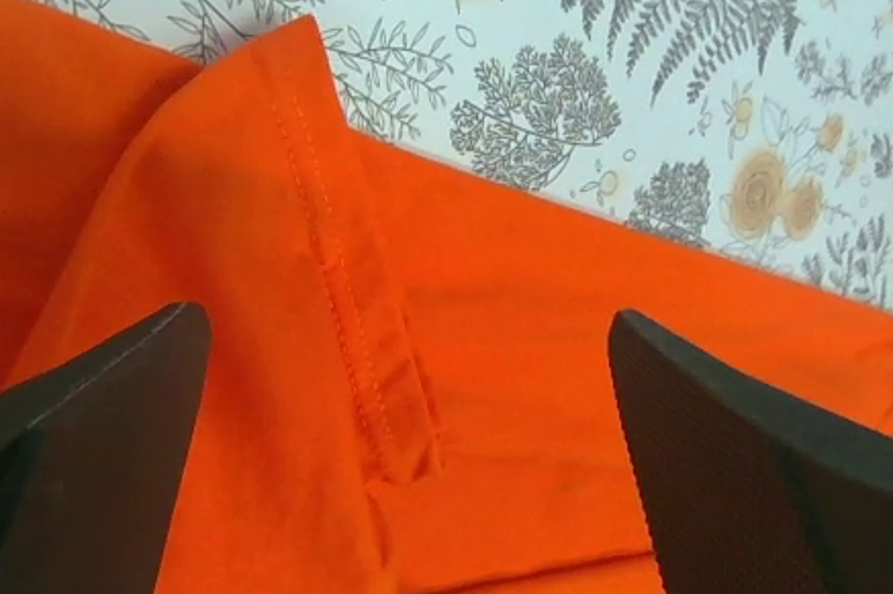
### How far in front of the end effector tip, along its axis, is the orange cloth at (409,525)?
Around 1.5 cm to go.

